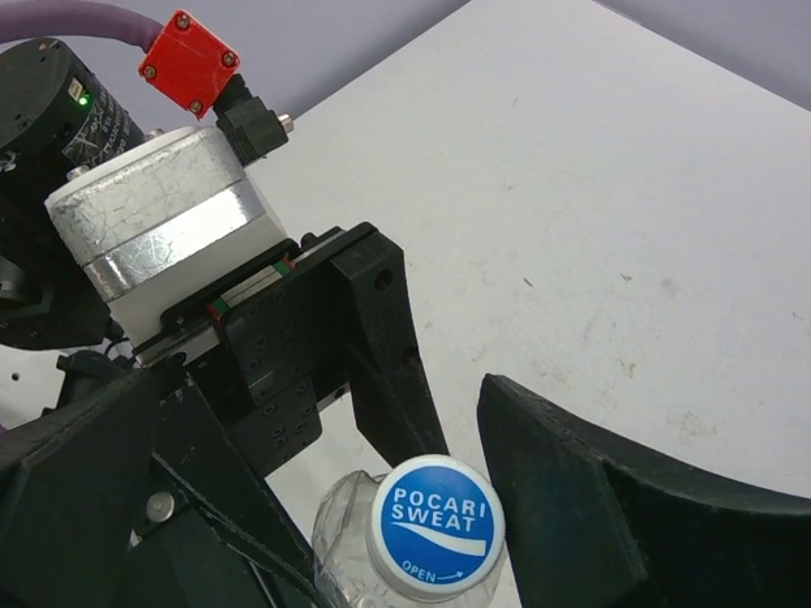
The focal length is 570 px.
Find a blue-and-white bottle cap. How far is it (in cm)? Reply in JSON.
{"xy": [437, 521], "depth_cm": 12.2}
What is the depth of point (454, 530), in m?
0.121
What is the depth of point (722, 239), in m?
0.550
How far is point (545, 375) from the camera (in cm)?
53.1
